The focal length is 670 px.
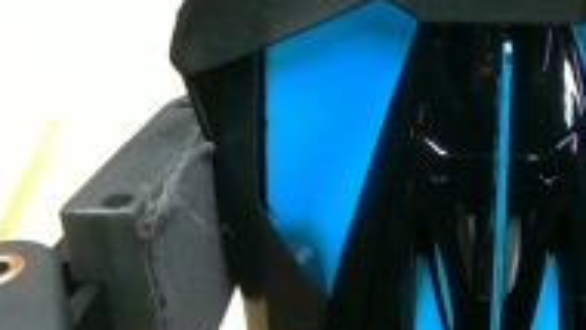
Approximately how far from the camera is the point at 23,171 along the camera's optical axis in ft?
1.17

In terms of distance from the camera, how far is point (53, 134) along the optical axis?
37.8cm

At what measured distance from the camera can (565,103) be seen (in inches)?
2.87

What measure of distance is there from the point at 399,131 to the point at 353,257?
1.7cm

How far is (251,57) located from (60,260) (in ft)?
0.10

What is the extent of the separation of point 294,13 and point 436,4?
0.64 inches

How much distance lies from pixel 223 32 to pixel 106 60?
37.4 cm

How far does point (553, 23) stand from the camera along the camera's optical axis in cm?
7.1

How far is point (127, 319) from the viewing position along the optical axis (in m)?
0.08

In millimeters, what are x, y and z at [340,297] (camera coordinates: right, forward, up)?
(6, 85, -17)

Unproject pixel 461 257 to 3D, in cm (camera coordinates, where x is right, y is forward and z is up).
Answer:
(2.0, 8.0, -1.1)

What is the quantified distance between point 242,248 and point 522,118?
0.04 meters

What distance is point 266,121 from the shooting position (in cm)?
8.4

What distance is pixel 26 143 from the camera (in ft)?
1.20

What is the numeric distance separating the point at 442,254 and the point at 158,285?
3.2cm

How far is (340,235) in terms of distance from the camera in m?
0.08

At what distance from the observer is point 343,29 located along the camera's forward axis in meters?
0.08

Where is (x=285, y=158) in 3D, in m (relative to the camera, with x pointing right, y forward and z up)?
(-0.001, 0.084, 0.001)
